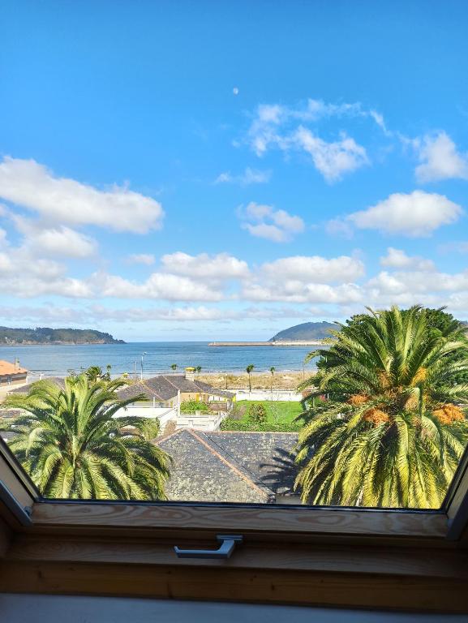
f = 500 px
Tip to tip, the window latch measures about 5 inches.
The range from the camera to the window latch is 36 inches.
